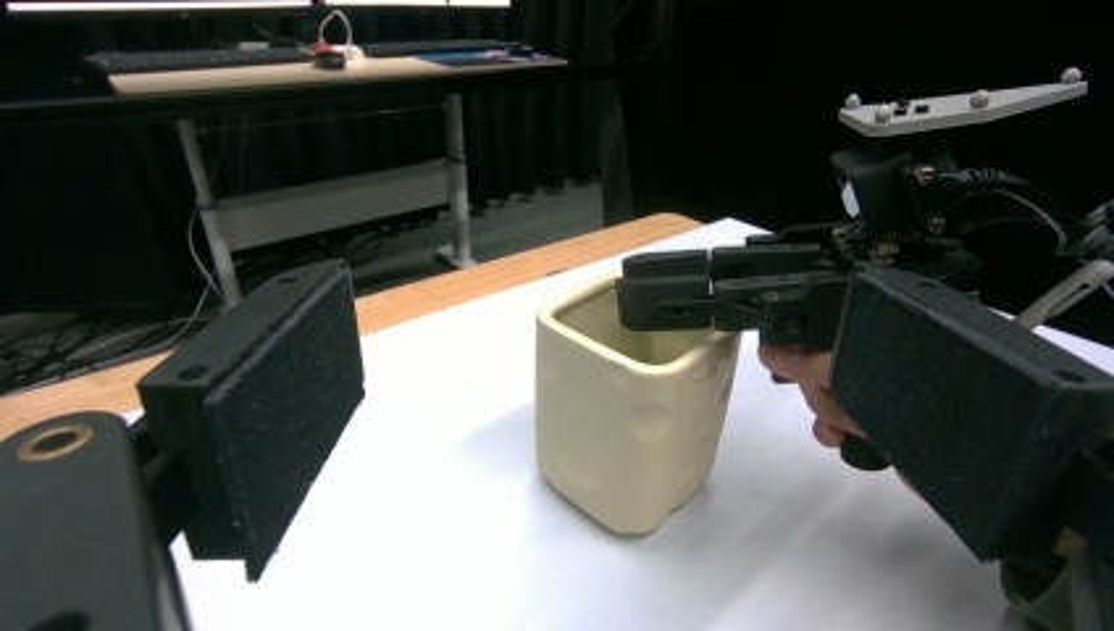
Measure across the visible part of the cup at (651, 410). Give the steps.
Real size ~ 9.6 cm
Edge pixels: (537, 385), (722, 426)
Size in pixels = sqrt((722 - 537)**2 + (426 - 385)**2) = 189 px
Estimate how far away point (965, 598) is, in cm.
26.3
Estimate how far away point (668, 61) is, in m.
1.382
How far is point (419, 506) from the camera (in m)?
0.311
